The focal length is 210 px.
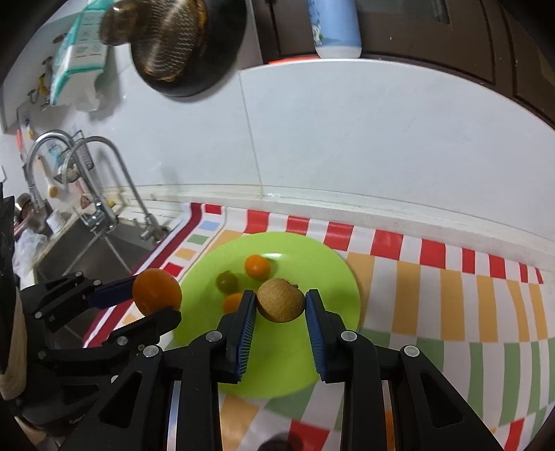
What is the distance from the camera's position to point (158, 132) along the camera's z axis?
329 millimetres

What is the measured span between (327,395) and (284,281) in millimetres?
135

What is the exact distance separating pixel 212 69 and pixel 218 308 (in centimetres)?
30.6

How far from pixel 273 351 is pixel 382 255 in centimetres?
19.1

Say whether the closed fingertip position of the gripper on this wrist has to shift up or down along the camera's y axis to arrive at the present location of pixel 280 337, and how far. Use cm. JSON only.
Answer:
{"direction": "down", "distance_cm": 6.6}

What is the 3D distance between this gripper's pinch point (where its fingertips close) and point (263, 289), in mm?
19

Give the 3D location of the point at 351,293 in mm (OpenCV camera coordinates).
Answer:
(77, 60, 218)

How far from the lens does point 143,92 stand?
0.879ft

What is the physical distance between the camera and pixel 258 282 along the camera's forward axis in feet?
0.856

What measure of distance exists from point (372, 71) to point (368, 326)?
282mm

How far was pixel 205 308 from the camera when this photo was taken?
0.788 ft

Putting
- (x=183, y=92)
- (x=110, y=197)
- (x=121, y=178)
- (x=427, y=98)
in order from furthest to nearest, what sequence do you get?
(x=110, y=197) → (x=121, y=178) → (x=183, y=92) → (x=427, y=98)

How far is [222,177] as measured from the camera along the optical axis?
13.99 inches

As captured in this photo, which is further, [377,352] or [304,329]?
[304,329]

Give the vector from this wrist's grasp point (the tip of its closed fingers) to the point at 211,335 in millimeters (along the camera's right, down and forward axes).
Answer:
(-29, 3, -52)

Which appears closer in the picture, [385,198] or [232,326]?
[232,326]

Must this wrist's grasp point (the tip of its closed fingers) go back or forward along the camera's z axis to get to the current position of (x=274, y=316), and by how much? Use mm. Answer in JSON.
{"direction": "back", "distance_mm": 20}

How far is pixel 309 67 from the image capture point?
187 mm

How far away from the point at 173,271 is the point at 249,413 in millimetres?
238

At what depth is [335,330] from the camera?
84mm

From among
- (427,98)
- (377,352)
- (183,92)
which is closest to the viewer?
(377,352)

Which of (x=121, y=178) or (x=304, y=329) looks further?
(x=121, y=178)

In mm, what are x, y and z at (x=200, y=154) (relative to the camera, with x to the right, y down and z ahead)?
(-141, -147, 335)

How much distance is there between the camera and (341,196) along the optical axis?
0.296 m

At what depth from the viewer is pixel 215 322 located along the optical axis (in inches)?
8.98

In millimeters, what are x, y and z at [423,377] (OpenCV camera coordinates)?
(51, 50, 51)

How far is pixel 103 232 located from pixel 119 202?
0.118 metres
